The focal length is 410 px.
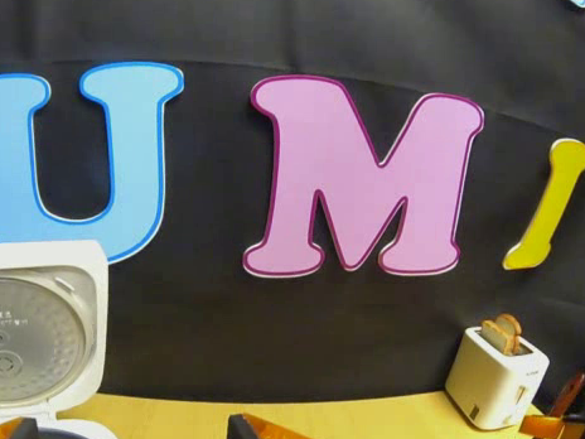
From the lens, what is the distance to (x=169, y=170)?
51.2cm

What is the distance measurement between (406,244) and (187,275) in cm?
34.8

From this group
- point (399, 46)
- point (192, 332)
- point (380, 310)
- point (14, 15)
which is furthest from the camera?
point (380, 310)

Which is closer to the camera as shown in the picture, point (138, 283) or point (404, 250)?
point (138, 283)

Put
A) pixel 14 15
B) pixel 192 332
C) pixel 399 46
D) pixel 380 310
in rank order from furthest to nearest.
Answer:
pixel 380 310
pixel 192 332
pixel 399 46
pixel 14 15

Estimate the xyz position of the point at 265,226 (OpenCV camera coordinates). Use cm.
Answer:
(-3.8, 1.1, 56.9)

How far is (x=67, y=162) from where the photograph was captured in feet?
1.542

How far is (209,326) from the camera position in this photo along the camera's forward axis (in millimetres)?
611

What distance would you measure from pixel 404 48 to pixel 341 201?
276 mm

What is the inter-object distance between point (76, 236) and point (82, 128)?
17.4cm

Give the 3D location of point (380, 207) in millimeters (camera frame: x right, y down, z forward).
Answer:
(134, -21, 599)

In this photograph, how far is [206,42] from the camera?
0.477 m

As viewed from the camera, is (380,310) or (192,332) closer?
(192,332)

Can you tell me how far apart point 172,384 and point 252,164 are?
45.7cm

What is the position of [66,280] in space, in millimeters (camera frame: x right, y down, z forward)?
(-225, 71, 355)

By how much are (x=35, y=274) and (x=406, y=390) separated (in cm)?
75.4

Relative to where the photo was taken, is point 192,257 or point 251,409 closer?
point 192,257

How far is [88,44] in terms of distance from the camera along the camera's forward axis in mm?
437

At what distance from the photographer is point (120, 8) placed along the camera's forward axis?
1.429 feet

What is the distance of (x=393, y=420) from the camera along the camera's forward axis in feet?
2.309

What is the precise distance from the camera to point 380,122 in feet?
1.837

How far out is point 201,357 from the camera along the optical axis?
632mm

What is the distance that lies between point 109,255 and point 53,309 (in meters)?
0.169
